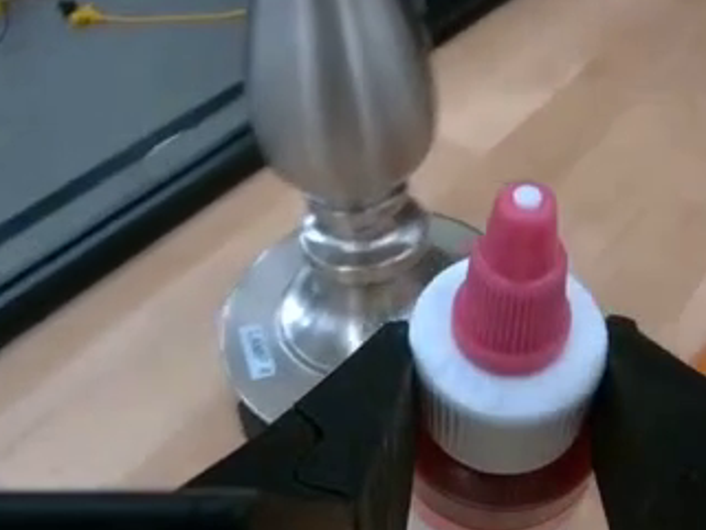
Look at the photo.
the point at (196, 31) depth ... 252.5 centimetres
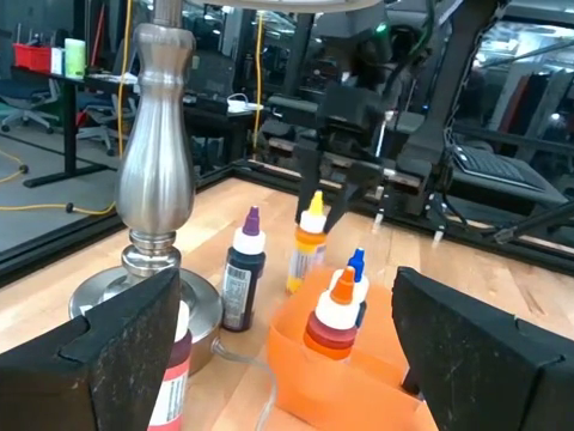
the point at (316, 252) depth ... 42.6 centimetres
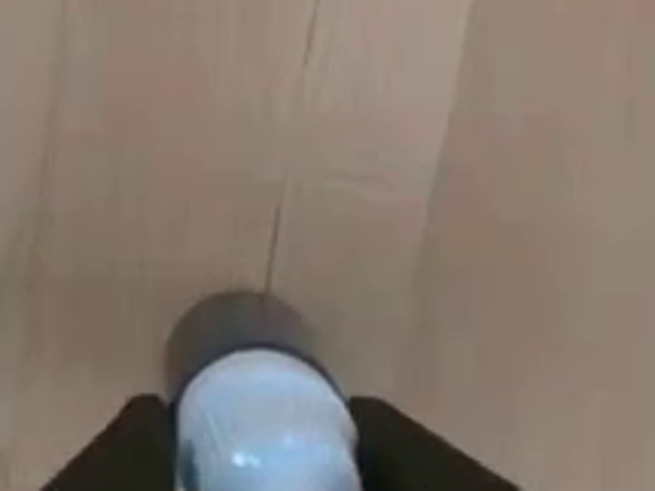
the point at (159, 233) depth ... 12.0 centimetres
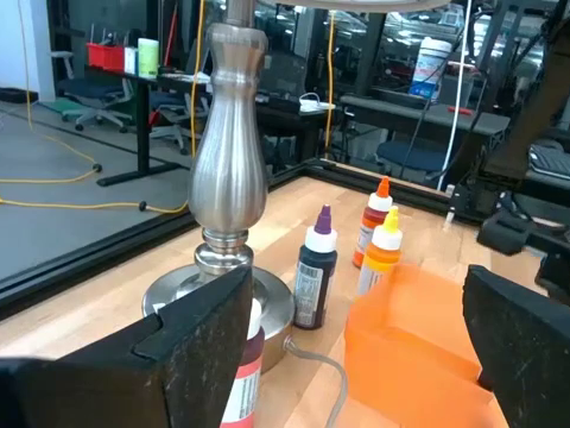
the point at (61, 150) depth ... 303.0 centimetres
